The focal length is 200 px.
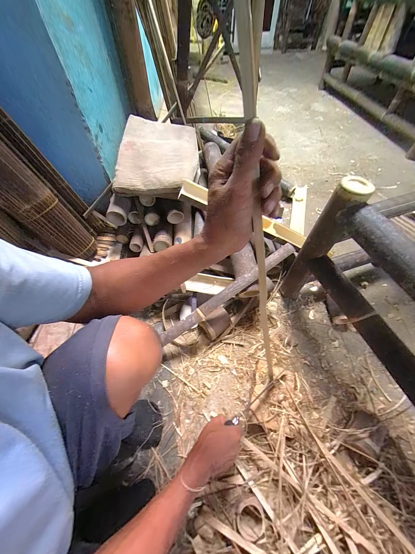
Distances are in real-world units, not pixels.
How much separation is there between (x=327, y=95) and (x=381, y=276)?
2.157 metres

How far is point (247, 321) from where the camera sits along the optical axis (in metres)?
0.712

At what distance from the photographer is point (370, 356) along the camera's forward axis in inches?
25.65

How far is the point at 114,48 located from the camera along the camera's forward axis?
2.254 ft

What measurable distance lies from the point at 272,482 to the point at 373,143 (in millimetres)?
1997

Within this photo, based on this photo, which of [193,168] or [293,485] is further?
[193,168]

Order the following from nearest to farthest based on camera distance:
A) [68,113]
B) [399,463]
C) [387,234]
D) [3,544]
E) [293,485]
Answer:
[3,544]
[387,234]
[293,485]
[399,463]
[68,113]

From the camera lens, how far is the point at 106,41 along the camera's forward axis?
64.7 cm

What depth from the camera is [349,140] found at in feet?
4.743

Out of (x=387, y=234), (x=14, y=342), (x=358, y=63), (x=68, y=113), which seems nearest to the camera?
(x=14, y=342)

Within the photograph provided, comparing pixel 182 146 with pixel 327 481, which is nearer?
pixel 327 481

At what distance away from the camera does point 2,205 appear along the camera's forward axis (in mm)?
555

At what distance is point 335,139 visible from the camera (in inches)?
58.50

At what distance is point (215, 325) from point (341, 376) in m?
0.422

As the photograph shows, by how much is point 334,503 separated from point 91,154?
120.9 centimetres

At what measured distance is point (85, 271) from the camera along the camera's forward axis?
296 millimetres

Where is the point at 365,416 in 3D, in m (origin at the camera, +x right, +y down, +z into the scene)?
(0.431, 0.379, 0.544)

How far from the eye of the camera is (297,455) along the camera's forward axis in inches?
19.84

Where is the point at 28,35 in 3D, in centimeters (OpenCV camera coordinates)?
(-46.0, -62.1, 51.3)

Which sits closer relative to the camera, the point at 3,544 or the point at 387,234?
the point at 3,544

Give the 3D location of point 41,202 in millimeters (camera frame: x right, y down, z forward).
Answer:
(-494, -221, 592)

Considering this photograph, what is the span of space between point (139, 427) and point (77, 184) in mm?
872

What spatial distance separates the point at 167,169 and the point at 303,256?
0.564 meters
